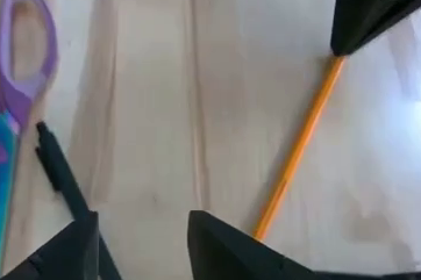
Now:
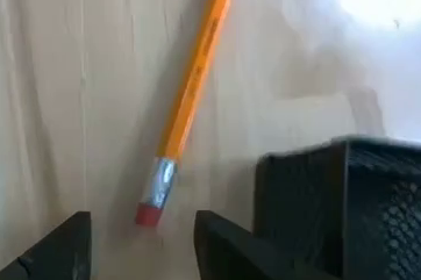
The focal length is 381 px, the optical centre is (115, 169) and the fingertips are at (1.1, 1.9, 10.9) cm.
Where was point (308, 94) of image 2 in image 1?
[365, 241]
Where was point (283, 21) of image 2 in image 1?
[350, 195]
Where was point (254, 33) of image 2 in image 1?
[331, 200]
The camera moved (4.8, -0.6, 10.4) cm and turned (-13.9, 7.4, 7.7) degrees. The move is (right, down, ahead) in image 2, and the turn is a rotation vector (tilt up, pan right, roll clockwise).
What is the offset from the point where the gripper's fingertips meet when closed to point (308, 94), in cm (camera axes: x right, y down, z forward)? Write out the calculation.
Same point in image 1: (365, 241)
Lens distortion: small, but the parallax is too slight for a reliable depth
Depth by eye ~ 12.4 cm
Right of the camera = (x - centre x) * depth / focal length = (308 - 115) * 12.4 / 381 = 6.3 cm
Down from the camera = (y - centre y) * depth / focal length = (94 - 169) * 12.4 / 381 = -2.4 cm
From the fingertips = (right, down, depth) - fingertips = (6.3, -2.4, 12.4) - (1.1, 1.9, 10.9) = (5.2, -4.3, 1.5) cm
Is that point where the fingertips would close? no
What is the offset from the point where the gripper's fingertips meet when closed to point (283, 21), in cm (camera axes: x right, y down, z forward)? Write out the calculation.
Same point in image 1: (350, 195)
Lens distortion: small
Without the rotation = (350, 195) rotated by (13.9, -7.4, -7.7) degrees = (286, 76)
Shift in y = 76 - 21 = 55 px
Pixels from centre = 76 - 169 = -93 px
Depth = (focal length * move down - pixels from centre * move ahead) / shift = (381 * (-0.6) - (-93) * 10.4) / 55 = (-228.6 - (-967.2)) / 55 = 738.6 / 55 = 13.4 cm
Right of the camera = (x - centre x) * depth / focal length = (283 - 115) * 13.4 / 381 = 5.9 cm
Down from the camera = (y - centre y) * depth / focal length = (21 - 169) * 13.4 / 381 = -5.2 cm
From the fingertips = (right, down, depth) - fingertips = (5.9, -5.2, 13.4) - (1.1, 1.9, 10.9) = (4.8, -7.1, 2.5) cm
Is that point where the fingertips would close? no
